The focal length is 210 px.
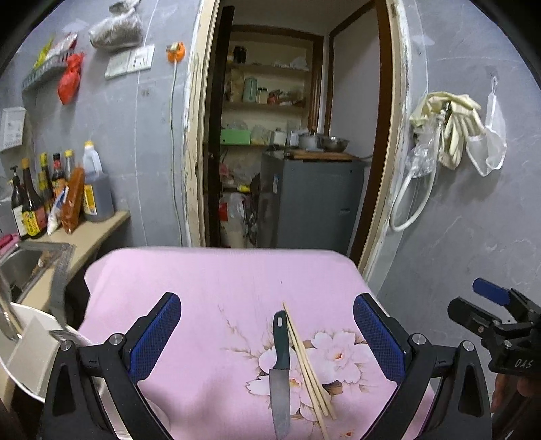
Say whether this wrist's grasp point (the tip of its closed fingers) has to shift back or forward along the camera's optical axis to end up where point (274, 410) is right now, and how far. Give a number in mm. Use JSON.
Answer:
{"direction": "forward", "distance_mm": 34}

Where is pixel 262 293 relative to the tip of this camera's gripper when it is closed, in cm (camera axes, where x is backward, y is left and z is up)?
(-19.7, 0.8, -5.7)

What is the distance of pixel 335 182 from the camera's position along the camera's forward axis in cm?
104.7

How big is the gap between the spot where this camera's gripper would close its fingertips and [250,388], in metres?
0.15

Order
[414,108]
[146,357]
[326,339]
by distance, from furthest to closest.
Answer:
[414,108] > [326,339] > [146,357]

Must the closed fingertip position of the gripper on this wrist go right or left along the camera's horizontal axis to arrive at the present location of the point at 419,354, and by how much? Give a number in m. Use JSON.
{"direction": "right", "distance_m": 0.059}

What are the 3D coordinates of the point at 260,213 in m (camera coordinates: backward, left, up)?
(-1.511, 0.046, 0.167)

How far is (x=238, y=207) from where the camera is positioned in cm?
157.2

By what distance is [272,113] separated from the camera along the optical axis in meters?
1.70

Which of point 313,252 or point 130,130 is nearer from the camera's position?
point 313,252

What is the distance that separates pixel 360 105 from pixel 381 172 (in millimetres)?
645

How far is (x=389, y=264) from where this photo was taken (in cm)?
83.9

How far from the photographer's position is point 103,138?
1.503 feet

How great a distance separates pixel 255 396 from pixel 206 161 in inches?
27.32

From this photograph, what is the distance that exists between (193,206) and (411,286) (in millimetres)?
893

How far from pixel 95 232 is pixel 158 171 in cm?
26.5

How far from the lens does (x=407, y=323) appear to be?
2.256 feet

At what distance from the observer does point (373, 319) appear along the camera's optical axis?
0.08 meters

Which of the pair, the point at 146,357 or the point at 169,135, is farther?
the point at 169,135

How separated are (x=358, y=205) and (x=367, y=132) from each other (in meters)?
0.45

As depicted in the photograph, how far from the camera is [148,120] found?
0.47 meters

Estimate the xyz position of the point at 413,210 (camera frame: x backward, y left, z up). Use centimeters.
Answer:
(-67.7, -58.0, 10.2)

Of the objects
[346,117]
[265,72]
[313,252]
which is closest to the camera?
[313,252]

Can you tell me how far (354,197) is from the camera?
111.8 centimetres

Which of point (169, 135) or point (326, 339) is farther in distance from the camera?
point (169, 135)

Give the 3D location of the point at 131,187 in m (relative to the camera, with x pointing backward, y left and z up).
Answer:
(-0.555, 0.438, 0.157)

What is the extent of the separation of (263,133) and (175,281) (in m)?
1.73
